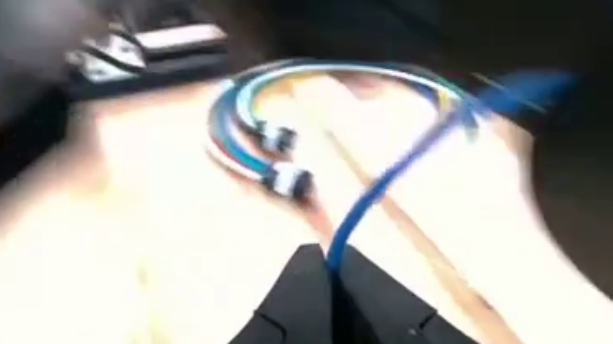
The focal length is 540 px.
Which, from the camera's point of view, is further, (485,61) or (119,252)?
(119,252)

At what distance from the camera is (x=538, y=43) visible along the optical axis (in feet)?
0.289

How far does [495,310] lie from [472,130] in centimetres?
19.2

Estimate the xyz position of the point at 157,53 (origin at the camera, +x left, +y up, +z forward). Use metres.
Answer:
(0.161, 0.127, 0.564)

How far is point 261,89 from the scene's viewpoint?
0.517 m

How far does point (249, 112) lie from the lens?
1.513 feet

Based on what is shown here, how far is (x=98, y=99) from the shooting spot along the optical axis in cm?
51.3

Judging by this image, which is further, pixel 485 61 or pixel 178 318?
pixel 178 318

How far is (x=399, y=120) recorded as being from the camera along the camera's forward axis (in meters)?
0.458

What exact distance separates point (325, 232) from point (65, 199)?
19.2cm

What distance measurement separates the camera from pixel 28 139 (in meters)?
0.089

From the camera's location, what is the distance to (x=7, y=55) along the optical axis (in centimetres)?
7.3

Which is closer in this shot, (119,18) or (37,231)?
(119,18)

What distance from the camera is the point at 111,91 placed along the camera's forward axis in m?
0.515

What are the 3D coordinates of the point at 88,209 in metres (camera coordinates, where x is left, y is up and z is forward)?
(0.154, -0.027, 0.366)

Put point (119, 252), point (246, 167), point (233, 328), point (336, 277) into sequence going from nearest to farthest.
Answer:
point (336, 277) < point (233, 328) < point (119, 252) < point (246, 167)

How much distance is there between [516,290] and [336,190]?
0.135 meters

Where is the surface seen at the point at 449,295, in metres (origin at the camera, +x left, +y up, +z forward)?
(-0.077, -0.067, 0.291)

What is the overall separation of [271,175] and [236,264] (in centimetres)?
8.0

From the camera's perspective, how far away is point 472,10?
0.087 metres

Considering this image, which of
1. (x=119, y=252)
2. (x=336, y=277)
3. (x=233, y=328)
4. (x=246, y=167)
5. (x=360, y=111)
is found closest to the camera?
(x=336, y=277)

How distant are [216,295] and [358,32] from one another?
227 mm

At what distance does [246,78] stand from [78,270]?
276mm
